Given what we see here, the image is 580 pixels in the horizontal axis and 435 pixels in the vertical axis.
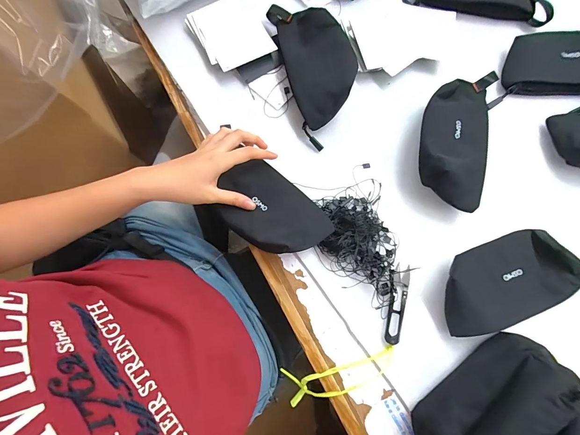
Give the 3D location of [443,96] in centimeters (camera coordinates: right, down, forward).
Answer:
(21.6, -17.0, 41.6)

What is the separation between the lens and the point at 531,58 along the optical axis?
0.453 meters

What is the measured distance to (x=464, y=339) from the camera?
0.380m

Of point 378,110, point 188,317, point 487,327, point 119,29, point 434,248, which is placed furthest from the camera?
point 119,29

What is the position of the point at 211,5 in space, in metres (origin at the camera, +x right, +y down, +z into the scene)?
(-0.134, -0.361, 0.504)

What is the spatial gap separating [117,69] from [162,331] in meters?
1.209

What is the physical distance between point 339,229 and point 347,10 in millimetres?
384

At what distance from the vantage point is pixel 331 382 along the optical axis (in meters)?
0.378

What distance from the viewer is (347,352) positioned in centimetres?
38.7

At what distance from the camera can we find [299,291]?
0.401m

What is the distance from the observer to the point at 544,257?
0.372 m

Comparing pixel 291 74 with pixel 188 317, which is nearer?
pixel 188 317

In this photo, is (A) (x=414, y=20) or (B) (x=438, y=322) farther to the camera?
(A) (x=414, y=20)

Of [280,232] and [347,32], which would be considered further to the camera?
[347,32]

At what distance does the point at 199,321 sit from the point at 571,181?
54.7 centimetres

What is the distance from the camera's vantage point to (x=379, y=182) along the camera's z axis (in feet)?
1.408

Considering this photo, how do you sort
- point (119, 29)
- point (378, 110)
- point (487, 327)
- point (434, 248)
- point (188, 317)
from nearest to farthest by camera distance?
point (188, 317) → point (487, 327) → point (434, 248) → point (378, 110) → point (119, 29)

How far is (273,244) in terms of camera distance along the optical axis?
14.63 inches

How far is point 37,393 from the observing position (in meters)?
0.179

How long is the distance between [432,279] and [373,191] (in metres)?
0.145

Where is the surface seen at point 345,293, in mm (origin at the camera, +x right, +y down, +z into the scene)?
(74, 101, 394)

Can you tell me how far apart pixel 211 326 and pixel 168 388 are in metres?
0.078

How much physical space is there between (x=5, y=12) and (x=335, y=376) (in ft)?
2.001
